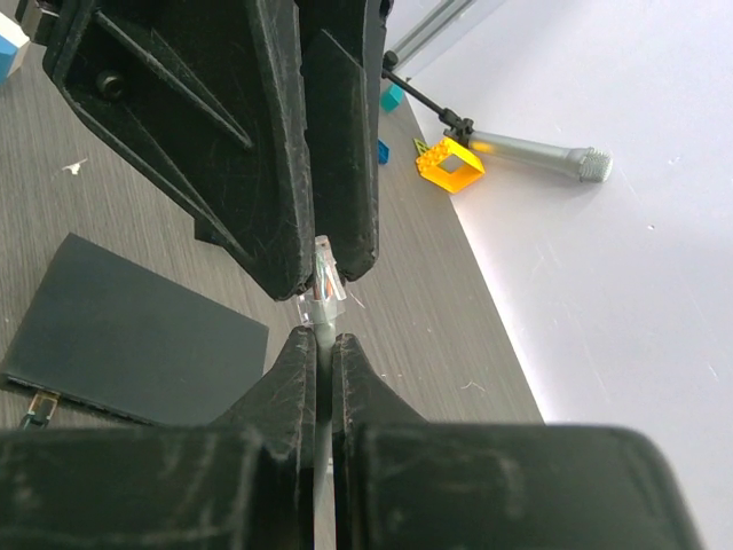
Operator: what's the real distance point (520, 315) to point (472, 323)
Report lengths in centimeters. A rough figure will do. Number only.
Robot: 13
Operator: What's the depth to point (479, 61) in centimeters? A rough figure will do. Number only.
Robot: 84
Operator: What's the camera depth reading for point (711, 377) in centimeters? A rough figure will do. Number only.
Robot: 63
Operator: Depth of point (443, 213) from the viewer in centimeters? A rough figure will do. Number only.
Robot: 79
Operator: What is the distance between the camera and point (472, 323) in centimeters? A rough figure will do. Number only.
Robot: 70
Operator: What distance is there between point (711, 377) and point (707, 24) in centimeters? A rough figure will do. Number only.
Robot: 44
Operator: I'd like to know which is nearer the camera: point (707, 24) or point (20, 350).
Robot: point (20, 350)
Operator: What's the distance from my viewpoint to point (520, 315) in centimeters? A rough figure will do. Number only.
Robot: 78
